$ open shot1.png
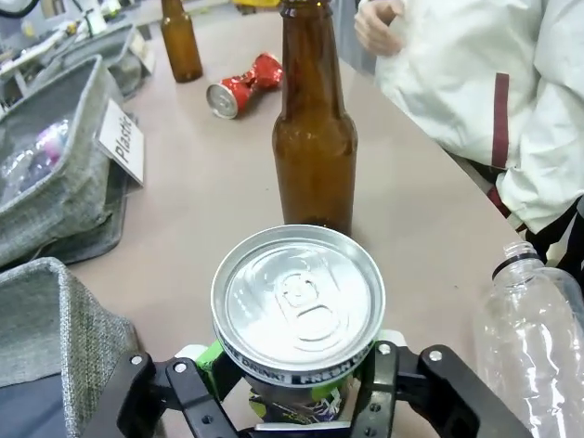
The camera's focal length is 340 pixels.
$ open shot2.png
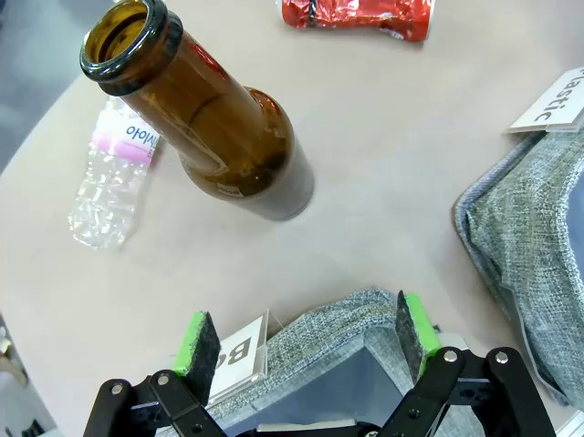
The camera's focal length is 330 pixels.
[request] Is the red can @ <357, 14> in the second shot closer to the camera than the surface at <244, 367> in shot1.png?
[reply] no
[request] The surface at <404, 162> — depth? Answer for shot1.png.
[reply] 0.341 meters
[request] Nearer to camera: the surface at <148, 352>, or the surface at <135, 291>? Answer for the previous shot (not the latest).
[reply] the surface at <148, 352>
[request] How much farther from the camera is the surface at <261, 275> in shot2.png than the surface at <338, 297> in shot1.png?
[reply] 0.140 meters
